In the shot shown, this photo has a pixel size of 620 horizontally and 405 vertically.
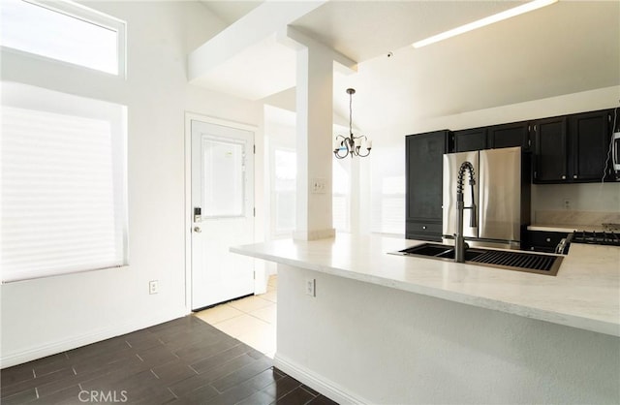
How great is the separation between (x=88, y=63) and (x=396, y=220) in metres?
4.49

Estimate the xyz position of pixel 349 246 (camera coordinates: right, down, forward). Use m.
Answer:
(0.25, 0.28, 1.90)

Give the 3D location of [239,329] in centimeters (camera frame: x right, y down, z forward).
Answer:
(-67, 122, 289)

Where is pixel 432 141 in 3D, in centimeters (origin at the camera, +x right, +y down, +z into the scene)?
(171, -85, 421)

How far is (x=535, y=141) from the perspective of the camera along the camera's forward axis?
3535 millimetres

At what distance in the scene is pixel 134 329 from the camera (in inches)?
112

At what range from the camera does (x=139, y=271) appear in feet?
9.51

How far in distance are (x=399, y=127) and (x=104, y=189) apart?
4250 millimetres

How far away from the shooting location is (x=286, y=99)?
4094mm

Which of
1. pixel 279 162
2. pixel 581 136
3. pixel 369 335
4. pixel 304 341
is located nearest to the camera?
pixel 369 335

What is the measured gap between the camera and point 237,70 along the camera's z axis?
112 inches

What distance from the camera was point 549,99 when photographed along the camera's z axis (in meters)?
3.66

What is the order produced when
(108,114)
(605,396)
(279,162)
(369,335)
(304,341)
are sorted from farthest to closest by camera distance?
(279,162), (108,114), (304,341), (369,335), (605,396)

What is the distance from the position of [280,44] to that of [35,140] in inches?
80.7

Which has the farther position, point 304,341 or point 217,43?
point 217,43

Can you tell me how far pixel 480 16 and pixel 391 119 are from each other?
309 centimetres

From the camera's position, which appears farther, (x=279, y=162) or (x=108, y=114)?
(x=279, y=162)

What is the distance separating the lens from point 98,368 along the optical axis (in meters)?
2.22

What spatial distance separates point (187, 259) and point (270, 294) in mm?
1222

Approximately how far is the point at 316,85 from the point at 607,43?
9.59ft

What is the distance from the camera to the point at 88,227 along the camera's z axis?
264cm

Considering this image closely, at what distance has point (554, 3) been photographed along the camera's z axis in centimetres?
259

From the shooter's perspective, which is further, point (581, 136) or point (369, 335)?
point (581, 136)
